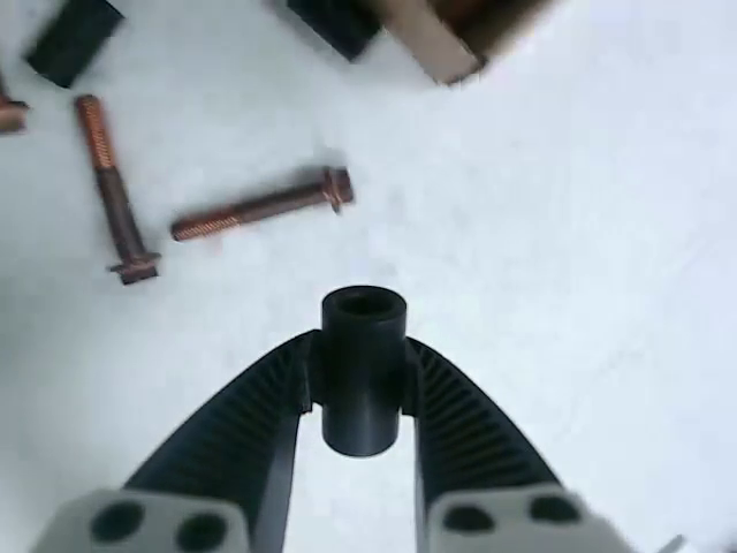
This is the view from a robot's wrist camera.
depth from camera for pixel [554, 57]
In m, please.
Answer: 0.213m
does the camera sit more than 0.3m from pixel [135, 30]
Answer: no
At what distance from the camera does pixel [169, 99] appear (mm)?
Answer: 201mm
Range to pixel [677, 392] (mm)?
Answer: 253mm
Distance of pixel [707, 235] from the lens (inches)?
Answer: 9.3in
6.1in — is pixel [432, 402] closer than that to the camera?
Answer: yes
